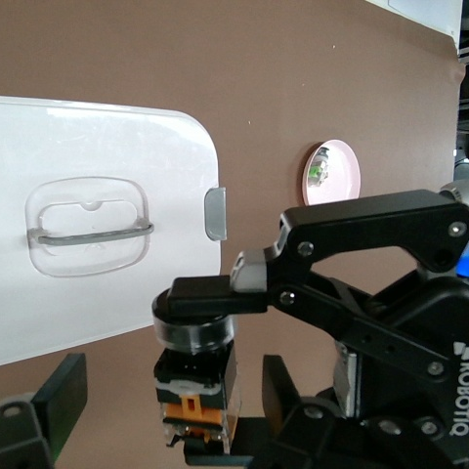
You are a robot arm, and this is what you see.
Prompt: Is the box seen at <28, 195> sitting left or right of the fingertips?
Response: Left.

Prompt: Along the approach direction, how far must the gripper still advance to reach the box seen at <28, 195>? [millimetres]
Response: 184 millimetres.

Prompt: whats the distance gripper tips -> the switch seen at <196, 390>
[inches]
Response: 0.8 inches.

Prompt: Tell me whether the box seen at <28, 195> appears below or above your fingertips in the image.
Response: Above.

